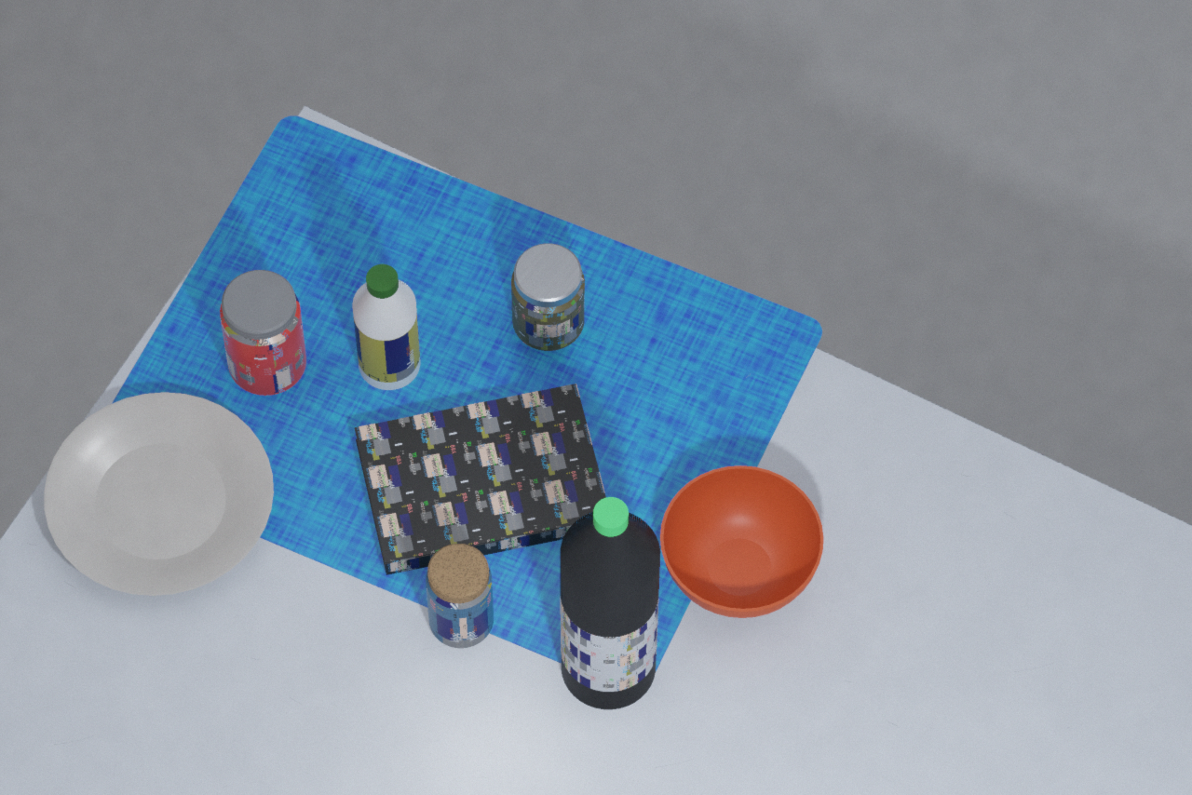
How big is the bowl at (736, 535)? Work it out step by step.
True span ~ 14.6 cm
Edge pixels: (686, 485), (796, 596)
Span in the image = sqrt((796 - 686)**2 + (596 - 485)**2) = 156 px
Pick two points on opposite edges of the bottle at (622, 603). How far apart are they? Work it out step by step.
True span ~ 8.5 cm
Edge pixels: (561, 603), (657, 603)
Span in the image = 657 - 561 = 96 px
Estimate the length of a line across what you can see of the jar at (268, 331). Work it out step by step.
True span ~ 7.4 cm
Edge pixels: (224, 338), (302, 326)
Span in the image = sqrt((302 - 224)**2 + (338 - 326)**2) = 79 px
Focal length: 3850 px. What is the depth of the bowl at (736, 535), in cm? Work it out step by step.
Depth = focal length * true span / span in the image = 3850 * 14.6 / 156 = 360.3 cm
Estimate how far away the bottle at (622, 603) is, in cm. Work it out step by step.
Depth = focal length * true span / span in the image = 3850 * 8.5 / 96 = 340.9 cm
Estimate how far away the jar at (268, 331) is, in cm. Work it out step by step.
Depth = focal length * true span / span in the image = 3850 * 7.4 / 79 = 360.6 cm
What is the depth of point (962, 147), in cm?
458.9
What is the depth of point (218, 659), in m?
3.572
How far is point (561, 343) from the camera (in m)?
3.717
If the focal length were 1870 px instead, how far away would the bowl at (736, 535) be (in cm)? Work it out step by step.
Depth = focal length * true span / span in the image = 1870 * 14.6 / 156 = 175.0 cm
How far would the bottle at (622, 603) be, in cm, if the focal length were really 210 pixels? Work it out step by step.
Depth = focal length * true span / span in the image = 210 * 8.5 / 96 = 18.6 cm
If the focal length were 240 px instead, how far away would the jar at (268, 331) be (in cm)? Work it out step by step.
Depth = focal length * true span / span in the image = 240 * 7.4 / 79 = 22.5 cm
